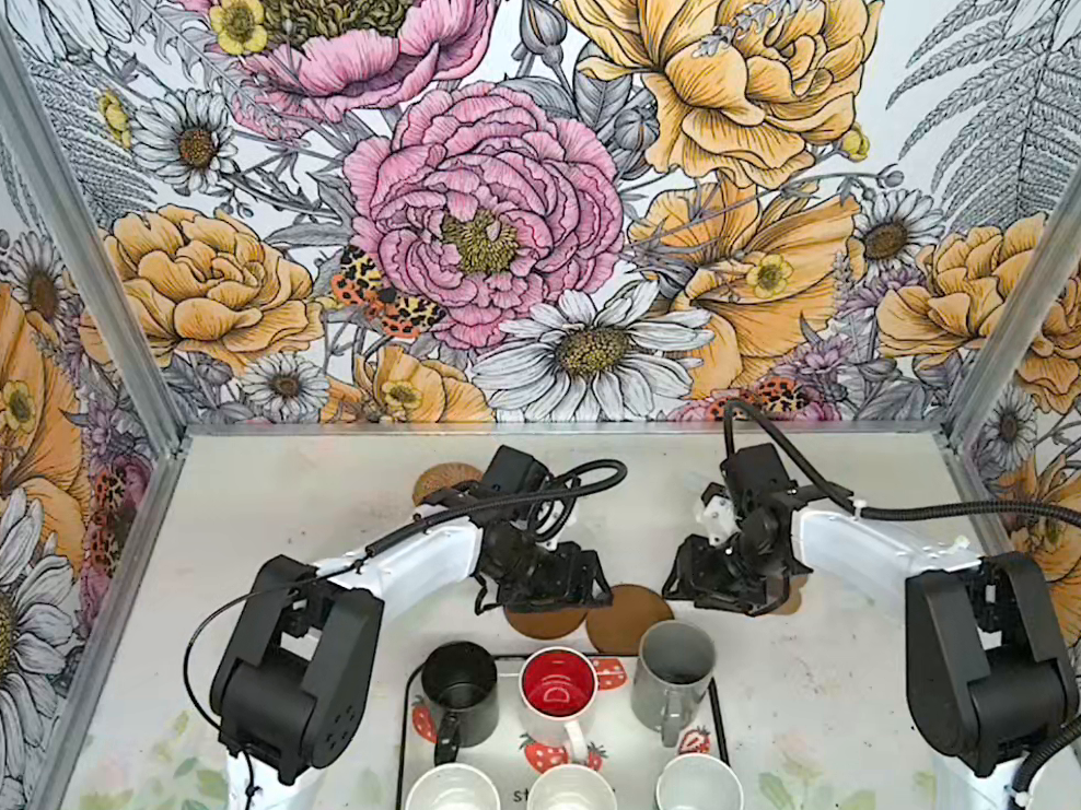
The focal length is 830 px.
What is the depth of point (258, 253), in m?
1.061
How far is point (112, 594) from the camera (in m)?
1.120
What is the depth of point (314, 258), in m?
1.073
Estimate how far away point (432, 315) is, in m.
1.137
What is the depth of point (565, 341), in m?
1.175
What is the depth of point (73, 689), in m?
1.023
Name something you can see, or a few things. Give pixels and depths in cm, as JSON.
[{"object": "red interior white mug", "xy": [557, 685], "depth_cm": 94.9}, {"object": "grey mug", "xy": [669, 684], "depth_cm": 84.1}, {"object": "white strawberry print tray", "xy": [629, 753], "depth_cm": 92.9}, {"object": "black mug", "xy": [460, 681], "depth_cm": 93.3}]
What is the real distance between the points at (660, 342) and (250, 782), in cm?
82.3
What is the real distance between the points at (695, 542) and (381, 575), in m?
0.436
